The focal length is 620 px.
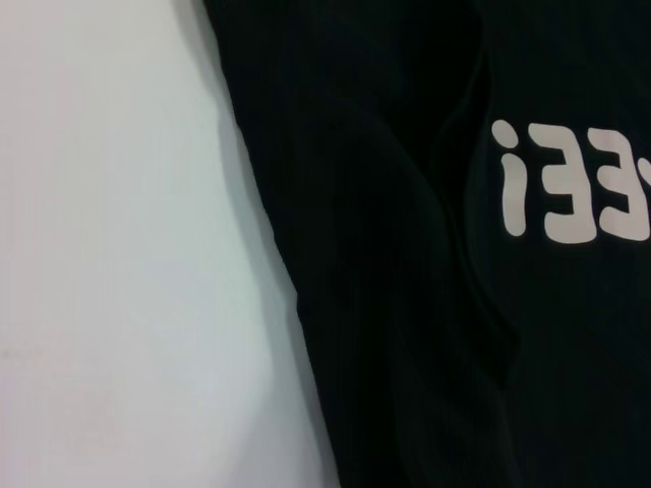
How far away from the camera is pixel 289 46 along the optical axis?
208mm

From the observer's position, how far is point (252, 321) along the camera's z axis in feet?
0.61

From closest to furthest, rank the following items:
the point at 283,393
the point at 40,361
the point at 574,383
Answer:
the point at 40,361 < the point at 283,393 < the point at 574,383

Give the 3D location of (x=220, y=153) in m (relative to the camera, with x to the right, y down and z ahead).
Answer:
(-0.031, -0.030, 0.194)

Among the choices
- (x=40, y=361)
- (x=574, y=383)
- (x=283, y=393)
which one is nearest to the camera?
(x=40, y=361)

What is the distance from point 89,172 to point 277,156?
57 millimetres

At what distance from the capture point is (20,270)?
158 mm

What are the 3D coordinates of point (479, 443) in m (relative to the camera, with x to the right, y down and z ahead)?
(0.048, 0.059, 0.186)

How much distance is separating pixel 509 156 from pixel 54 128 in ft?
0.58

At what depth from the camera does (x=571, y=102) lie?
291 millimetres

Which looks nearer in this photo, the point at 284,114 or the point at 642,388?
the point at 284,114

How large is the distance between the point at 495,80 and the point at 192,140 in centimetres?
14.4

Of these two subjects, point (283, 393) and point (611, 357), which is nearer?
point (283, 393)

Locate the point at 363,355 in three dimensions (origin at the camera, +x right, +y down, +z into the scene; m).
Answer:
(0.014, 0.033, 0.190)

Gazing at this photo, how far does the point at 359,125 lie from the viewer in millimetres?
204

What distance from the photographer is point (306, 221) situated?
0.20m

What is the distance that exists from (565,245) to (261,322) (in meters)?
0.14

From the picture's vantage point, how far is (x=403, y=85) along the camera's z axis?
23.2cm

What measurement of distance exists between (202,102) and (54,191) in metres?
0.05

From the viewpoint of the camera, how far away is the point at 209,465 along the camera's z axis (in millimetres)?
171

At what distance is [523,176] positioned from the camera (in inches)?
10.31

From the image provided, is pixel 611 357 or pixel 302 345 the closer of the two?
pixel 302 345

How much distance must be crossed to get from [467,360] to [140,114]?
12.3 cm
